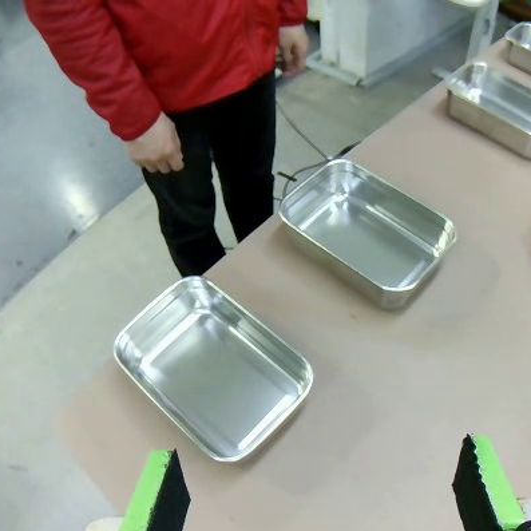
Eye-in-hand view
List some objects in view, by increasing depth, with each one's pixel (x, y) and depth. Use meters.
rectangular metal tray: [224, 377]; 0.508 m
rectangular metal tray: [372, 236]; 0.584 m

